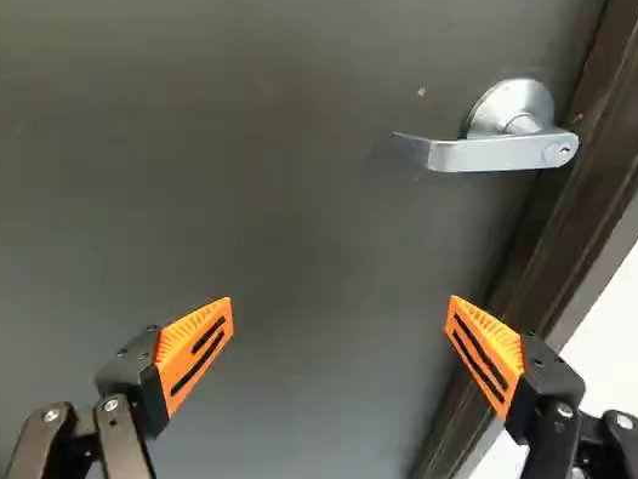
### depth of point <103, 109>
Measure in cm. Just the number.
22.7

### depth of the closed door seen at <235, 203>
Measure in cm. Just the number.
28.1

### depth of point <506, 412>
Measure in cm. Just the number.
11.8

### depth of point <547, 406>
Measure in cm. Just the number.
10.2

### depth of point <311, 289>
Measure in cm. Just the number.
35.0

